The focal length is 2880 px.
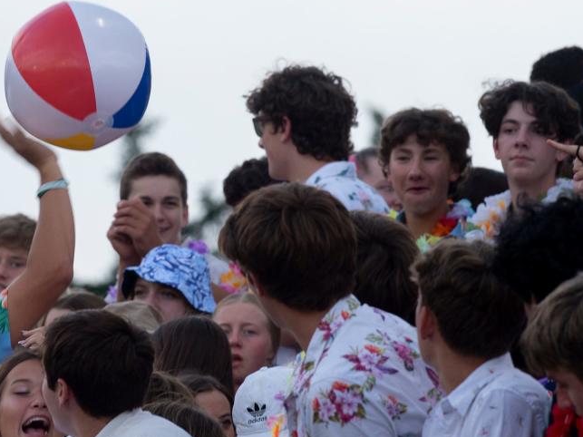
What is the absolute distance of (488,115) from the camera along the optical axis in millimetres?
14356

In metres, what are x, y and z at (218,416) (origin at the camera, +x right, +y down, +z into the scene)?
(-0.32, 0.86, 12.55)

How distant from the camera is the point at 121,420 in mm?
9998

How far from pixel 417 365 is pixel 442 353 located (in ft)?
1.30

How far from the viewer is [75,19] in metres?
12.4

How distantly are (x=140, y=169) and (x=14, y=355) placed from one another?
5.85 m

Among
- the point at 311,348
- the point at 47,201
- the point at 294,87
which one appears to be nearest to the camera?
the point at 311,348

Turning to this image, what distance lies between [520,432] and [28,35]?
4.96 metres

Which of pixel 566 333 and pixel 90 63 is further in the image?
pixel 90 63

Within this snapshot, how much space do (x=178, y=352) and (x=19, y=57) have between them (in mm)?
1859

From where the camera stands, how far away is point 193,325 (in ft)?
44.0

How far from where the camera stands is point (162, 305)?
16335mm

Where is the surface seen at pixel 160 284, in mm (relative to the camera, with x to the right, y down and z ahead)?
(-745, 373, 16336)

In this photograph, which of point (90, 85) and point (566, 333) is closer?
point (566, 333)

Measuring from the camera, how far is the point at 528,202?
29.0ft

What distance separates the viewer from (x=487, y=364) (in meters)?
8.25

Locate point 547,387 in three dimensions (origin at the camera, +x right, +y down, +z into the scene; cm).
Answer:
(81, 54, 913)

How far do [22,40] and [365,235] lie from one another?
3.26 m

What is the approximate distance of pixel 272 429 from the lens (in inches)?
442

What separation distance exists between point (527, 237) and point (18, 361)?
15.4 feet

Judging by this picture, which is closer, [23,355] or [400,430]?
[400,430]

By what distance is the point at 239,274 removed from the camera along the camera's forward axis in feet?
57.8

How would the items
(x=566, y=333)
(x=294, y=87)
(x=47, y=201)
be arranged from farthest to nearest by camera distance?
(x=294, y=87) → (x=47, y=201) → (x=566, y=333)
